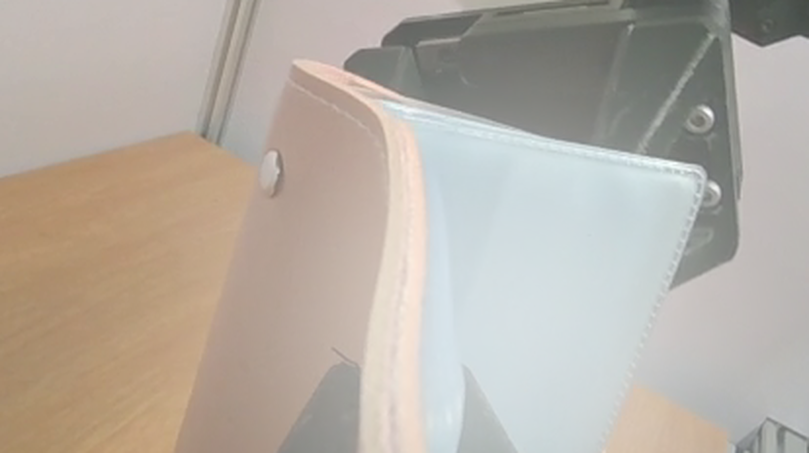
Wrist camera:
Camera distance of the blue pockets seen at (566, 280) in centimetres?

That's 11.5 cm.

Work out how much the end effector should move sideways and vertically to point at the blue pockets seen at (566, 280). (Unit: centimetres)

You'd go 2.5 cm right and 0.3 cm up.

